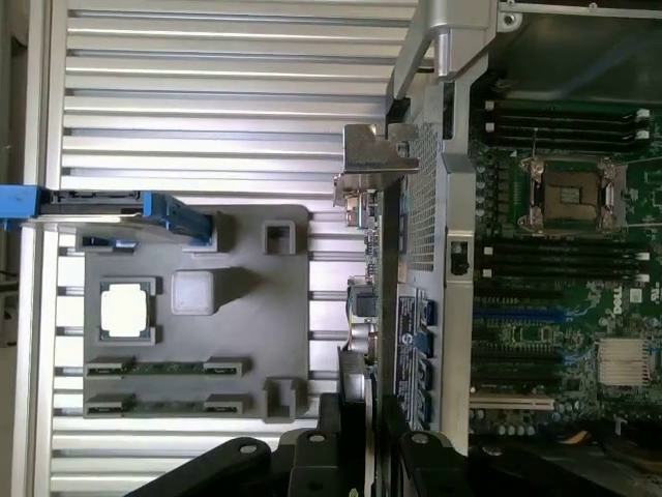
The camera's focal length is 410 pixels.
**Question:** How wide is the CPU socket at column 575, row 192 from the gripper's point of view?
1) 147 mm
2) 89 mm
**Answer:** 2)

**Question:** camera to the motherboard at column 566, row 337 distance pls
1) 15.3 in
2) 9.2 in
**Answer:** 1)

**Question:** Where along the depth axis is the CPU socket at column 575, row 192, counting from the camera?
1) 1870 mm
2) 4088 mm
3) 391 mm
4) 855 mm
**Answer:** 3)

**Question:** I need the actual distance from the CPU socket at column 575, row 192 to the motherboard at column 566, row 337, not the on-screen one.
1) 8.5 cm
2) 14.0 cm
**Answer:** 2)

